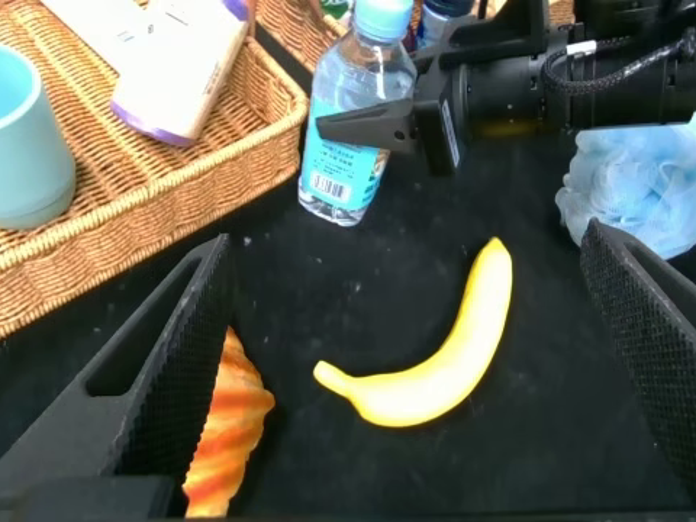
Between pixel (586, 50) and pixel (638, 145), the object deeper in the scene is pixel (638, 145).
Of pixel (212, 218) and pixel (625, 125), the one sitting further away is pixel (212, 218).
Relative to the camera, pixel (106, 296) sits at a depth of 325mm.
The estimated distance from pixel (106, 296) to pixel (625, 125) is 337mm.
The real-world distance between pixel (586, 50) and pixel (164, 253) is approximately 298mm.
